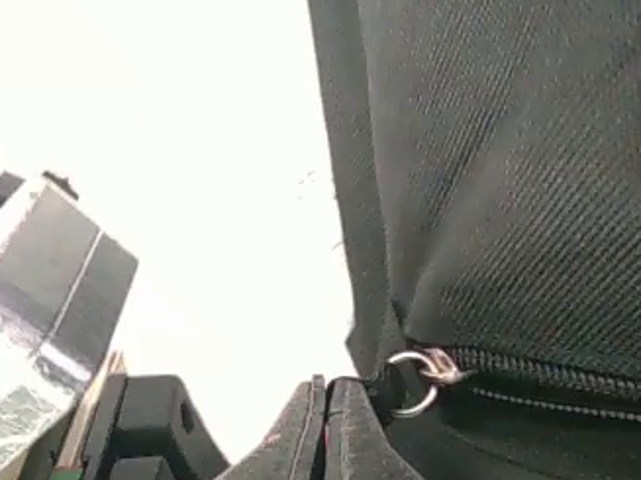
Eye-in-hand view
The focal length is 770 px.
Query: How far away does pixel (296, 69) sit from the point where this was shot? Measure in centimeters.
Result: 26.9
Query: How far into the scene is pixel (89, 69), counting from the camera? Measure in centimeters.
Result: 35.7
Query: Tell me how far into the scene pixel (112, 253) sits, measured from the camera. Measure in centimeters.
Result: 13.2
